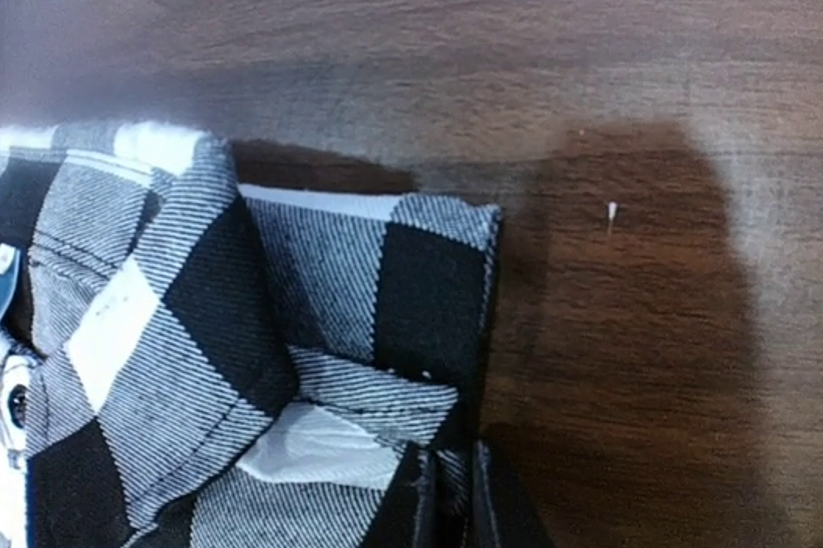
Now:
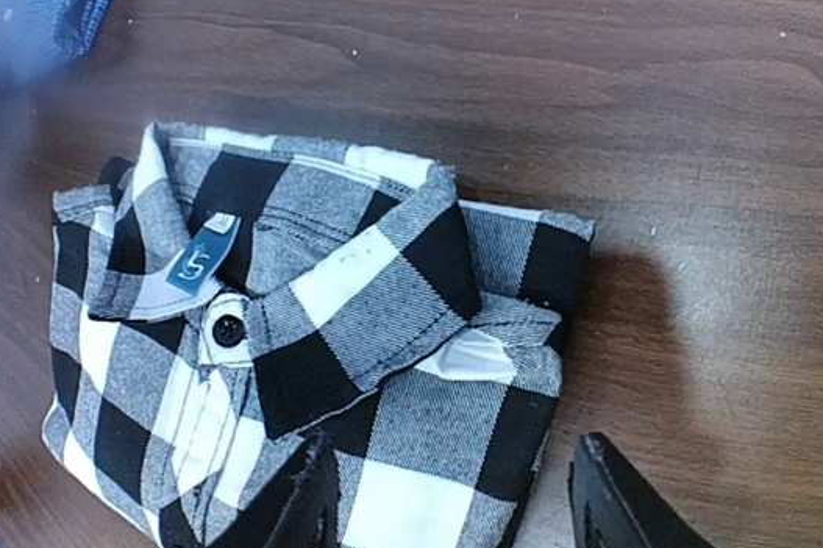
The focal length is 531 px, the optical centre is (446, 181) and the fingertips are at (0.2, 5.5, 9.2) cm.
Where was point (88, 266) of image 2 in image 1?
out of view
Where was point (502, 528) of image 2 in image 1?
out of view
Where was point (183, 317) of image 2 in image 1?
out of view
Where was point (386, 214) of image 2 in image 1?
[142, 235]
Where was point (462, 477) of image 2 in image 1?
out of view
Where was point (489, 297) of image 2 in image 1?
[328, 364]
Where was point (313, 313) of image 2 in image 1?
[89, 390]
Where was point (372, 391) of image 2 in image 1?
[150, 527]
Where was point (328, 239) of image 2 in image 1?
[95, 276]
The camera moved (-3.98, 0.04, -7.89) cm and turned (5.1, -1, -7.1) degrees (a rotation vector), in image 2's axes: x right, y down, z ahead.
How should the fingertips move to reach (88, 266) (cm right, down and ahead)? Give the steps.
Match in image 1: out of view, so can't triangulate
Depth by eye: about 21.3 cm
Right of the camera: about -17.3 cm
Down from the camera: about 4.1 cm
From the fingertips = (right, down, depth) - fingertips = (-17.3, 4.1, 21.3) - (0.2, 5.5, 9.2) = (-17.5, -1.4, 12.1) cm
Between the fingers? no
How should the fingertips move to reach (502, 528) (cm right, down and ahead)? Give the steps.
Match in image 1: out of view, so can't triangulate
Depth by eye: about 14.1 cm
Right of the camera: about 1.7 cm
Down from the camera: about 10.9 cm
From the fingertips = (right, down, depth) - fingertips = (1.7, 10.9, 14.1) - (0.2, 5.5, 9.2) = (1.5, 5.4, 4.9) cm
Between the fingers? no
